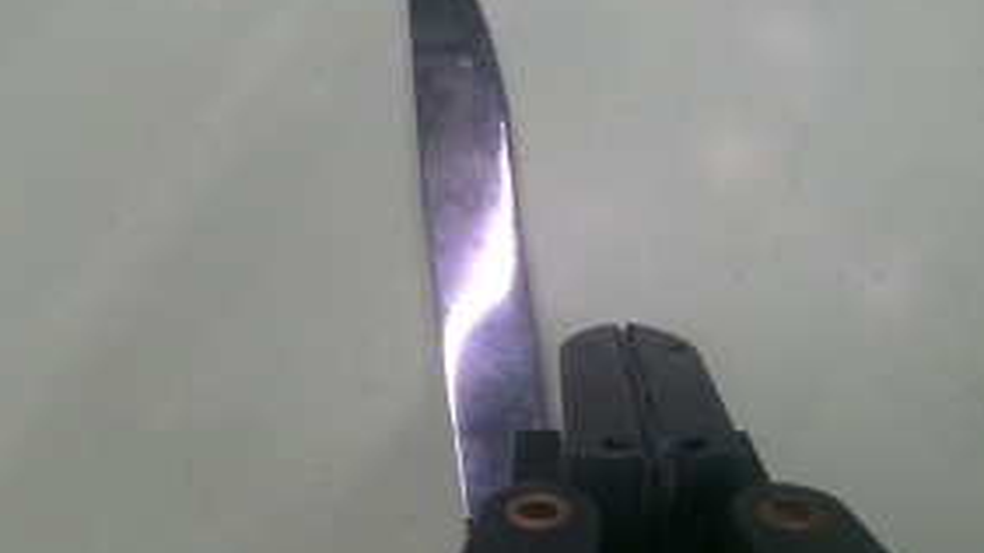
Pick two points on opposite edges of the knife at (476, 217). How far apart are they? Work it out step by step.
Actual size: about 1.4 cm
Endpoints: (429, 223), (516, 213)
Apparent size = sqrt((516 - 429)^2 + (223 - 213)^2) = 88 px
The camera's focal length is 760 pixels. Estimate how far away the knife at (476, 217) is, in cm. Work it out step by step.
Distance = focal length * actual size / apparent size = 760 * 1.4 / 88 = 12.1 cm
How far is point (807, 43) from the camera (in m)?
0.13
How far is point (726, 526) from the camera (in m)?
0.07
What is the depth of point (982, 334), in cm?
12.0
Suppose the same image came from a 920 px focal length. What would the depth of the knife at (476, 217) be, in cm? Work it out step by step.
Distance = focal length * actual size / apparent size = 920 * 1.4 / 88 = 14.6 cm
